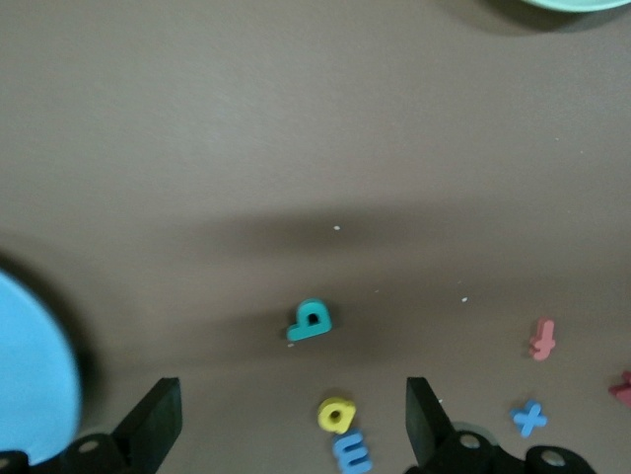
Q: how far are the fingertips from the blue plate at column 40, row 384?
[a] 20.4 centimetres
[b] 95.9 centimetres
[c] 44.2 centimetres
a
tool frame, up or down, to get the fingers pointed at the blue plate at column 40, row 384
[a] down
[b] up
a
